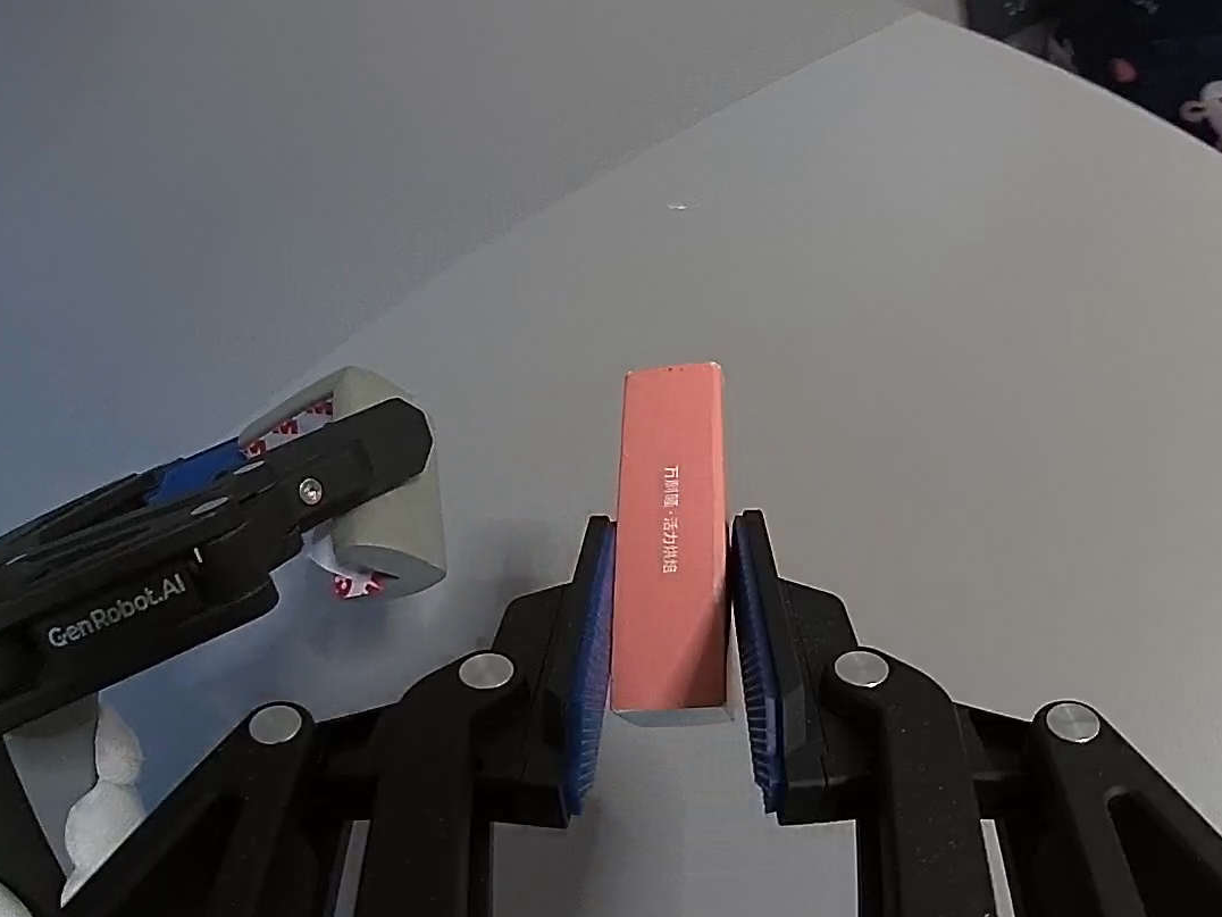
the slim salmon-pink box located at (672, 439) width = 0.02 m
